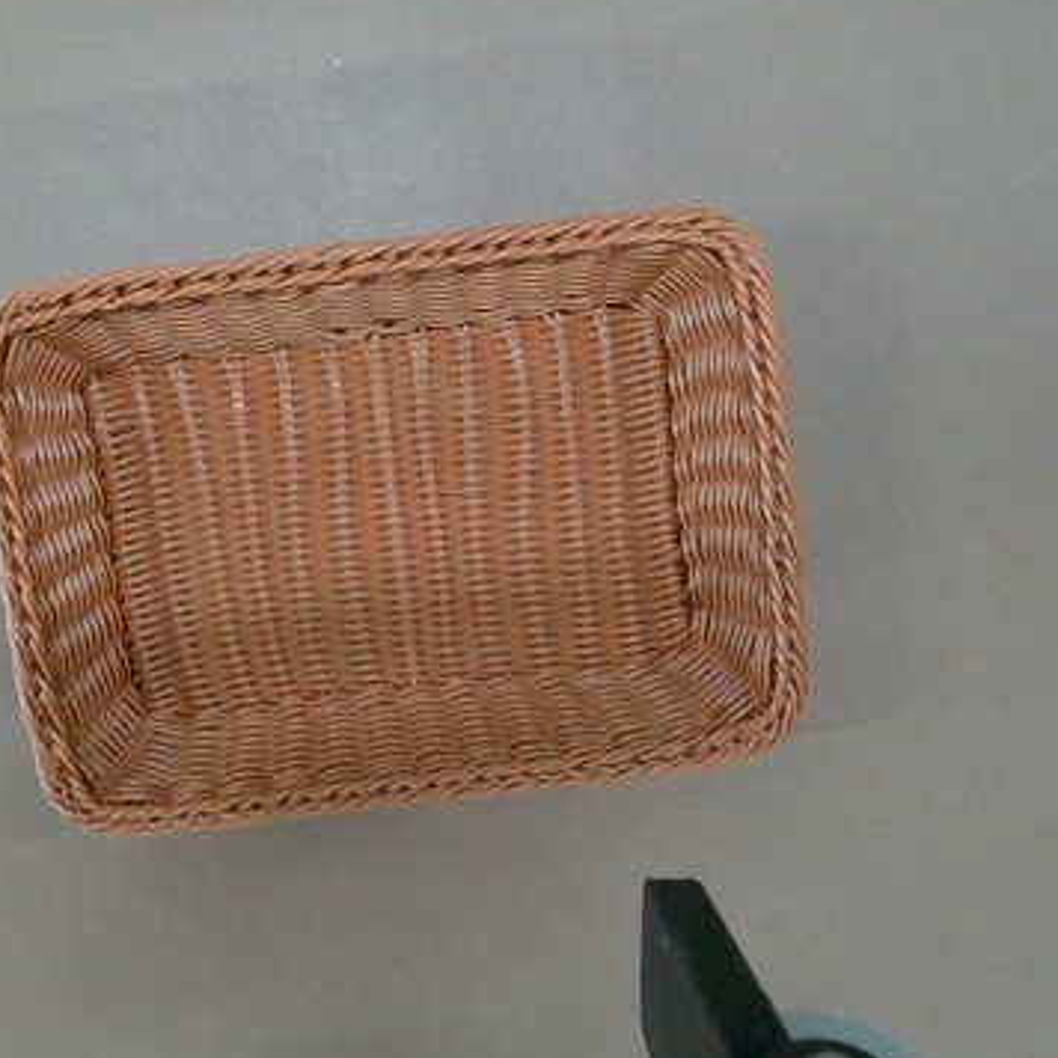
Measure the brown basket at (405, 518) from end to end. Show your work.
Physical span ~ 33.1 cm
Edge pixels: (0, 569), (788, 473)
Span in the image = sqrt((788 - 0)**2 + (569 - 473)**2) = 794 px
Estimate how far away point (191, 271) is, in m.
0.474
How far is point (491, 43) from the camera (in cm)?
53.0
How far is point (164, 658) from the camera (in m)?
0.557
